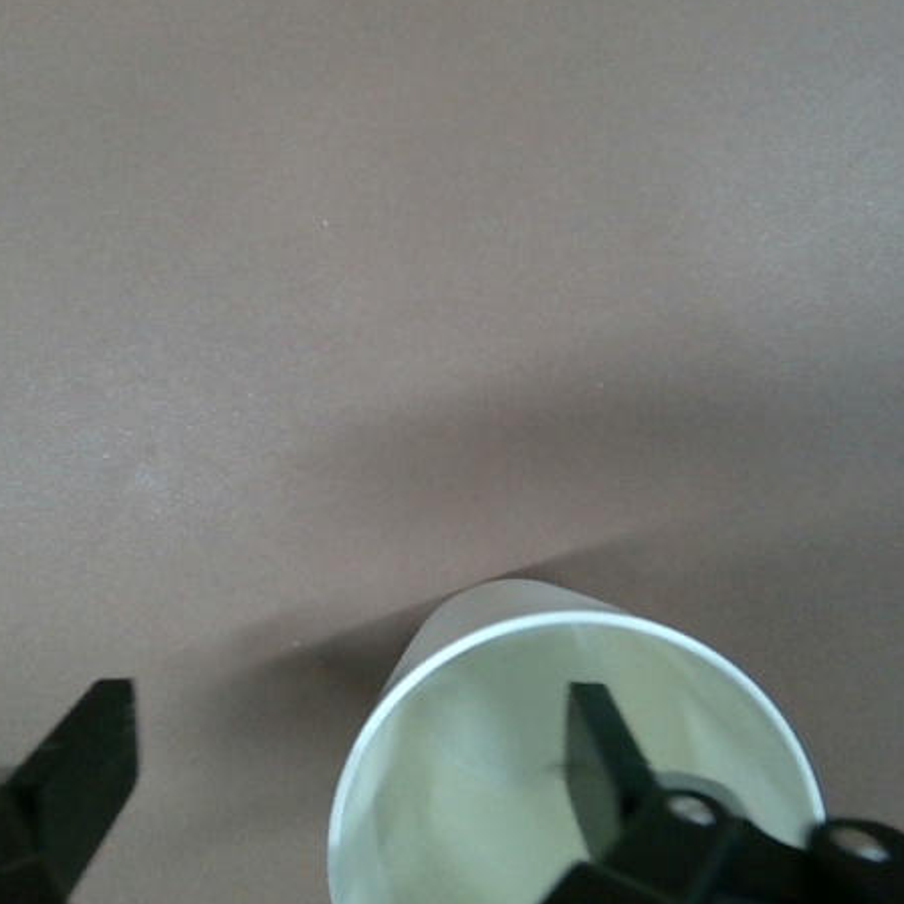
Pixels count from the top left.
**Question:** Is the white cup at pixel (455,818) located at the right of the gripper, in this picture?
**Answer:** Yes

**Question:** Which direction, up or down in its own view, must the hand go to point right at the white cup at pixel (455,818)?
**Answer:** down

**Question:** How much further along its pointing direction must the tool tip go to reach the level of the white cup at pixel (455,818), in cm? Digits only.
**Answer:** 2.1

